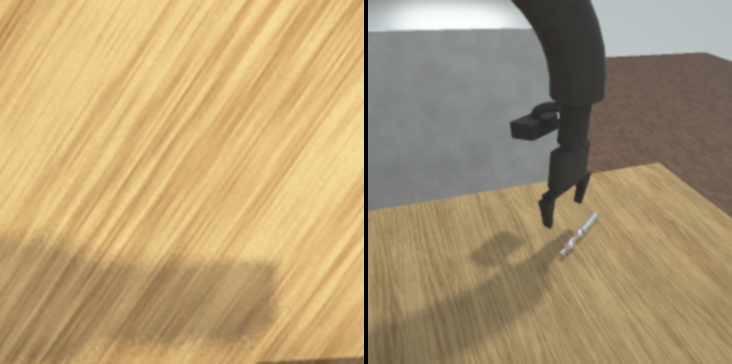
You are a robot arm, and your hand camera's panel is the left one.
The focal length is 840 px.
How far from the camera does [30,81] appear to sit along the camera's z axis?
153mm

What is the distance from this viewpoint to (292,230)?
0.528 ft

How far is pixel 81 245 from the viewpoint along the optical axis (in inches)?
6.33

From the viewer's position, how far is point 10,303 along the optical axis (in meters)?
0.16

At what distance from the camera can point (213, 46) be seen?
0.15m
